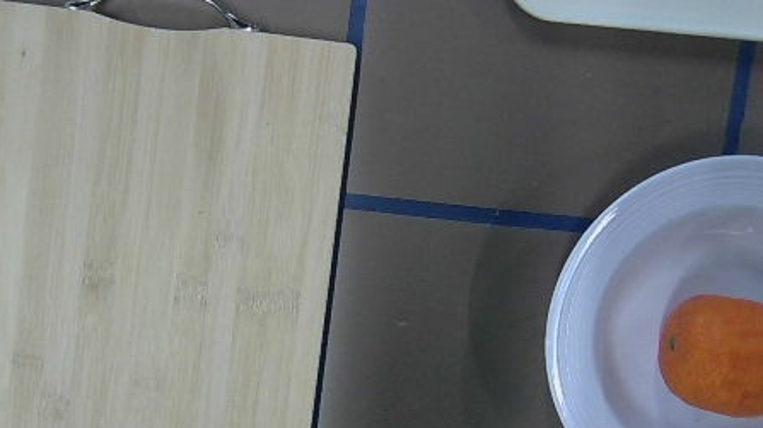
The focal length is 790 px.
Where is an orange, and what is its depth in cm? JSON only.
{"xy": [731, 355], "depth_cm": 43.9}
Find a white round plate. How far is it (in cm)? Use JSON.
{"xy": [762, 229], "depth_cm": 48.1}
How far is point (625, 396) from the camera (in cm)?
49.2
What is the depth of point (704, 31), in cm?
48.1
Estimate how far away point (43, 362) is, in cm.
49.8
